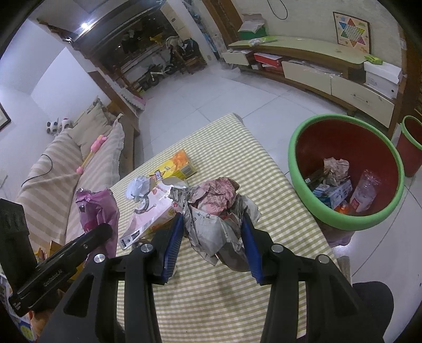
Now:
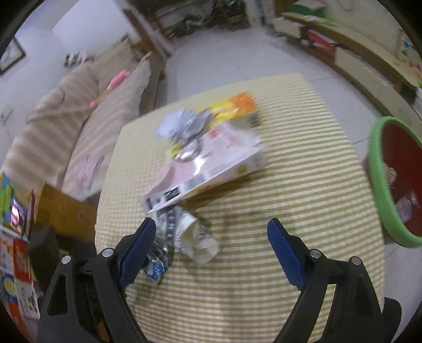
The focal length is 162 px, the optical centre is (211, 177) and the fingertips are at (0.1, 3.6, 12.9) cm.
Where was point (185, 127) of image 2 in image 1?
[139, 190]
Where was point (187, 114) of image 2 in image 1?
[140, 179]
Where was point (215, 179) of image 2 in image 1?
[156, 221]
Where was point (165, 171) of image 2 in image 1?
[130, 220]
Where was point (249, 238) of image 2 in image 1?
[195, 257]
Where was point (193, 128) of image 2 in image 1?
[144, 189]
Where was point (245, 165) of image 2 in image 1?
[172, 208]
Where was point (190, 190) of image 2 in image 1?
[145, 230]
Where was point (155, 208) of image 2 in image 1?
[127, 245]
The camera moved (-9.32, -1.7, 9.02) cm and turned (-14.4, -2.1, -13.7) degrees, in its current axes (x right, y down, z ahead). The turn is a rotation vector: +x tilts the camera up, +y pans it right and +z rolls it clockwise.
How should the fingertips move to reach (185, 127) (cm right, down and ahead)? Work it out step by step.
In image 1: (139, 190)
Lens distortion: too large to triangulate
Depth ≈ 22.2 cm
Right of the camera ≈ -3.6 cm
Down from the camera ≈ -7.1 cm
Offset = (right, down, depth) - fingertips = (-3.6, -7.1, 22.2) - (0.1, 3.6, 12.9) = (-3.7, -10.7, 9.3) cm
Between the fingers? no
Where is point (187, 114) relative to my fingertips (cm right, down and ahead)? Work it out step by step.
In image 1: (140, 179)
Lens distortion: too large to triangulate
Depth ≈ 22.7 cm
Right of the camera ≈ -3.6 cm
Down from the camera ≈ -9.4 cm
Offset = (right, down, depth) - fingertips = (-3.6, -9.4, 22.7) - (0.1, 3.6, 12.9) = (-3.7, -13.0, 9.8) cm
Between the fingers? no
